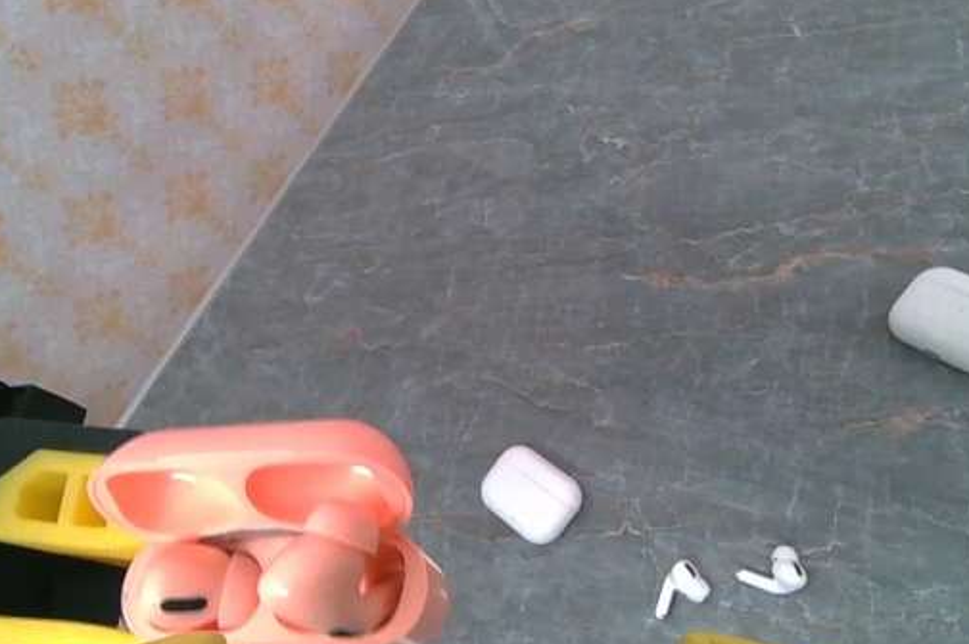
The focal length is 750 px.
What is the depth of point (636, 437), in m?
0.45
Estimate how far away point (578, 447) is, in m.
0.46
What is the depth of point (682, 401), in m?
0.44
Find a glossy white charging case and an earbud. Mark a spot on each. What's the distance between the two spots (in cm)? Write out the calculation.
Glossy white charging case: pixel (964, 321), depth: about 36.8 cm
Earbud: pixel (789, 575), depth: about 36.5 cm
Difference across the image: about 15.3 cm
Depth difference = 36.8 - 36.5 = 0.3 cm
Distance = sqrt(difference across the image^2 + depth difference^2) = sqrt(15.3^2 + 0.3^2) = 15.3 cm
